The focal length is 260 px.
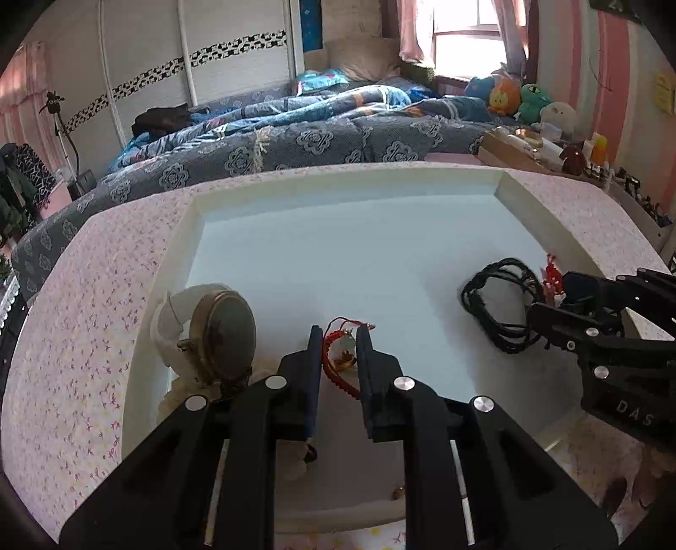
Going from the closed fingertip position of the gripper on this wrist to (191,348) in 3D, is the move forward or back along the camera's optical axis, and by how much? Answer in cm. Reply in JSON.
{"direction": "back", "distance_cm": 4.2}

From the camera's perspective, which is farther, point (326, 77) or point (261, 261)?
point (326, 77)

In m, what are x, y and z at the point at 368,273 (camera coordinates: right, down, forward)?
(0.021, 0.002, 0.181)

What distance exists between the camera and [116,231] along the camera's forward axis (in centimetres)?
24.5

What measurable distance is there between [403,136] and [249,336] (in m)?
0.574

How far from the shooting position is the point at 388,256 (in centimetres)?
19.2

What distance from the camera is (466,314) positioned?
15.3cm

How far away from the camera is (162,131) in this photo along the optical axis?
1391 millimetres

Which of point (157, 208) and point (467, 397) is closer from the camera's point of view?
point (467, 397)

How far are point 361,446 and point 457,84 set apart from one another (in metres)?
1.856

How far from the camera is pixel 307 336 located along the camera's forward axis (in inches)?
5.83

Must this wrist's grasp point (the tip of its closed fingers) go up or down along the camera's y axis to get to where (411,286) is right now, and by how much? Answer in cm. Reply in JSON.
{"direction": "up", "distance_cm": 2.4}

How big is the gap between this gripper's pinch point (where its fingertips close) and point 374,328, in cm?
3.0

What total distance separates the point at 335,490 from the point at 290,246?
0.169 metres

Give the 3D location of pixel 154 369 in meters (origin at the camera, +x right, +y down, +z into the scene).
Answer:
(-0.106, 0.057, 0.114)

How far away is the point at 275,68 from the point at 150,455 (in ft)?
8.470

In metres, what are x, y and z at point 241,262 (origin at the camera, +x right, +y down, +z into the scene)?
(-0.075, -0.006, 0.192)

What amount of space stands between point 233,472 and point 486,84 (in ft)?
5.065

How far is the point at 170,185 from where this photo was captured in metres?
0.502

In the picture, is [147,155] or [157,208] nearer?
[157,208]

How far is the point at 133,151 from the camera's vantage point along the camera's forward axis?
1.238 meters

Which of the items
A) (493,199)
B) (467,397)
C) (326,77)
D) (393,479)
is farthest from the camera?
(326,77)

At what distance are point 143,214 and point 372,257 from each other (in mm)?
294

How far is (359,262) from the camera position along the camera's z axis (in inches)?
7.40

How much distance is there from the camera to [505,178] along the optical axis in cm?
23.6

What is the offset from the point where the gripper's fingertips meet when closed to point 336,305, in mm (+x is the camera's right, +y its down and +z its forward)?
(-1, -13, 32)

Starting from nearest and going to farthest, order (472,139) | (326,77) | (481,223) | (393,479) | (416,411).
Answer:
(416,411), (393,479), (481,223), (472,139), (326,77)
